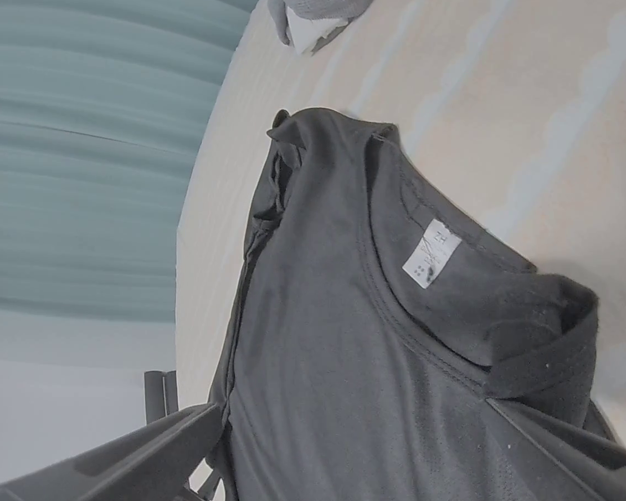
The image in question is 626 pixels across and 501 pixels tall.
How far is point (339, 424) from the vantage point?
0.176 metres

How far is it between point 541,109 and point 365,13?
8.32 inches

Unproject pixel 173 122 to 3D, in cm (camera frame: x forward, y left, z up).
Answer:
(134.4, 72.5, 65.6)

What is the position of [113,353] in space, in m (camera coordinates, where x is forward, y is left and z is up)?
(2.034, 1.658, -0.816)

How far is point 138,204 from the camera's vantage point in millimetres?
1594

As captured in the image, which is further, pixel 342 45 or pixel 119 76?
pixel 119 76

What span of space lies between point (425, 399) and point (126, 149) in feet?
5.678

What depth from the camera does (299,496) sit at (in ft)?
0.664

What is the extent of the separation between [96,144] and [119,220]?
50.4cm

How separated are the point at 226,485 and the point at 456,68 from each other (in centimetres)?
55.8

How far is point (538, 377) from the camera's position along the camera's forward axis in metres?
0.065

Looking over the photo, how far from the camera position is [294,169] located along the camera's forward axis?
280mm

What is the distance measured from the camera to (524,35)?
0.099 meters

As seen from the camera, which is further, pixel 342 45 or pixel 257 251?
pixel 257 251

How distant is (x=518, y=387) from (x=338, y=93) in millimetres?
252

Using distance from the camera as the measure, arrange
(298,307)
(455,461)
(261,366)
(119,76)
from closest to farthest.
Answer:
(455,461) < (298,307) < (261,366) < (119,76)

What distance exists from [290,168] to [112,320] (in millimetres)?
2669

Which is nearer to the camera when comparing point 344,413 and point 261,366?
point 344,413

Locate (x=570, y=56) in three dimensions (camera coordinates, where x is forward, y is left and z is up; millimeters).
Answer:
(81, -109, 87)

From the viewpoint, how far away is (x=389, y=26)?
18.9 cm

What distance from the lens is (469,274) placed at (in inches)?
4.65

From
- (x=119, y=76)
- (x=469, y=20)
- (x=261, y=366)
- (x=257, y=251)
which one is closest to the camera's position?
(x=469, y=20)

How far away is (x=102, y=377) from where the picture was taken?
194.0 centimetres
